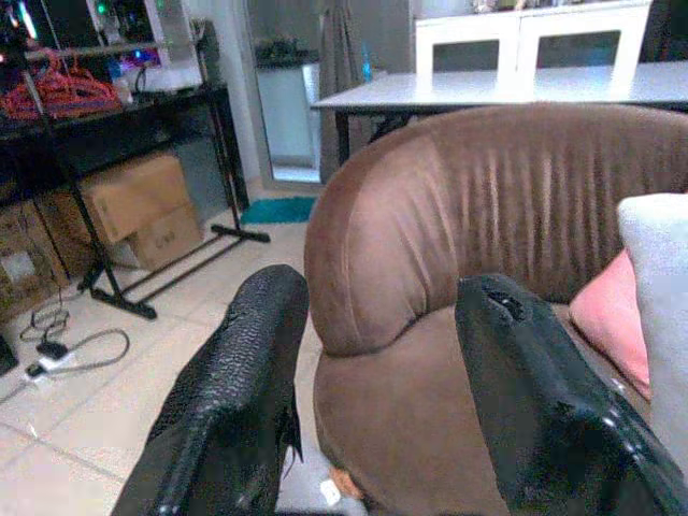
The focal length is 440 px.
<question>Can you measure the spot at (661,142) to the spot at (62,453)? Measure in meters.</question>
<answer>1.511 m</answer>
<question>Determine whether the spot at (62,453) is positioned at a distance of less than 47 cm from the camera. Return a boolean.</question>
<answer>false</answer>
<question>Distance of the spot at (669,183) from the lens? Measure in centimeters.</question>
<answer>77.3 cm</answer>
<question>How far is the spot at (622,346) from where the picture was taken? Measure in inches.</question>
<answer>25.6 in</answer>
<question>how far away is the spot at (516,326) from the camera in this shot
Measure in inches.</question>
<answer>2.8 in</answer>
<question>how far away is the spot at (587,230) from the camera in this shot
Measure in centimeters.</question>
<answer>83.0 cm</answer>
